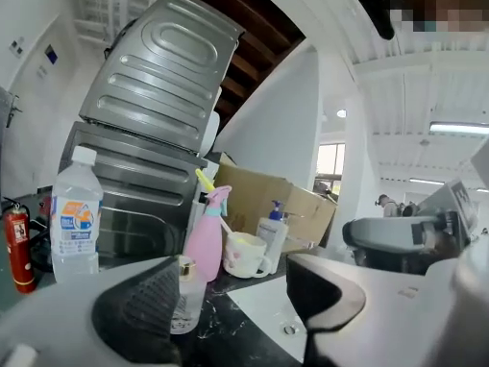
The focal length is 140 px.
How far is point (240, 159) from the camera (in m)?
1.814
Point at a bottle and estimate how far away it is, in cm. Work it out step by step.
Location: (272, 229)
Endpoints: (260, 237), (285, 237)
Size in pixels = 285 - 260 = 25 px
Actual size ≈ 6.9 cm
Depth = focal length × actual size / size in pixels = 140 × 6.9 / 25 = 38.6 cm
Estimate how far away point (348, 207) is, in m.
1.415
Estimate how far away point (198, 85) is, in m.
0.542
